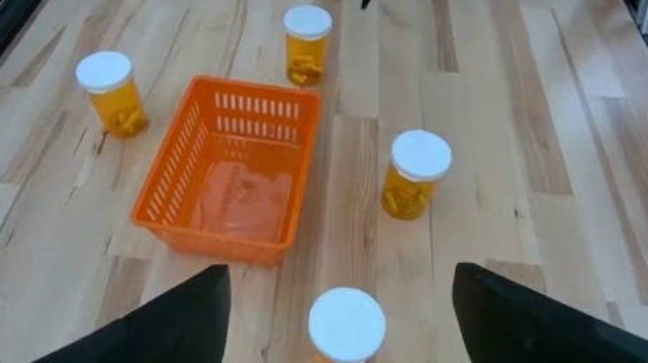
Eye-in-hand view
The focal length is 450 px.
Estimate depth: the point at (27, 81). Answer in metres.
That's 0.450 m.
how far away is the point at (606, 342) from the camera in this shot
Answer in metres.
That's 0.066 m.
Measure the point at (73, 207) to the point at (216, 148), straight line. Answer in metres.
Looks like 0.131 m.
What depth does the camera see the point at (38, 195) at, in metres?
Roughly 0.371 m.
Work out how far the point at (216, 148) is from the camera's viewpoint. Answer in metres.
About 0.412 m.
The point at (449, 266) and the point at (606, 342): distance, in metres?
Roughly 0.304 m.
